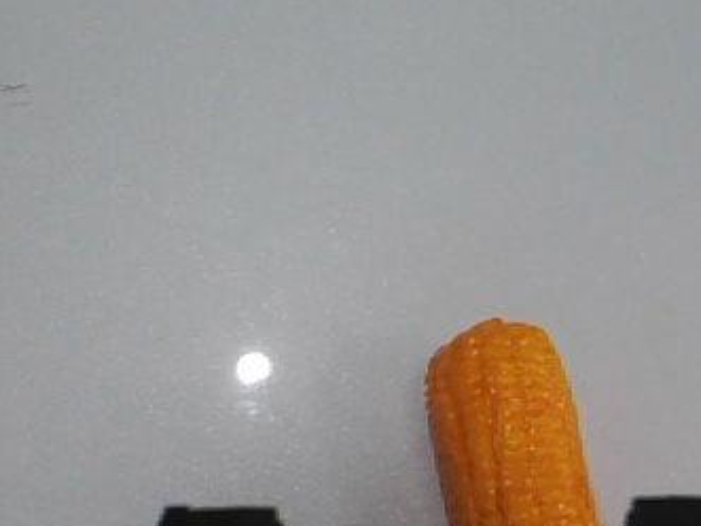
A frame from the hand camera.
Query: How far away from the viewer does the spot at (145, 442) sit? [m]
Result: 0.346 metres.
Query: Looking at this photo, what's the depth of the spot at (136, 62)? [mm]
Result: 455 millimetres.
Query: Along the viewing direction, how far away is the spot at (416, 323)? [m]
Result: 0.364 metres.
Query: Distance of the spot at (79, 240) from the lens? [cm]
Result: 39.9 centimetres.
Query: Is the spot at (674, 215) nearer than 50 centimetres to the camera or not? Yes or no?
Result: Yes.
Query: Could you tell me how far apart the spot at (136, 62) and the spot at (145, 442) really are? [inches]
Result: 7.1 inches.
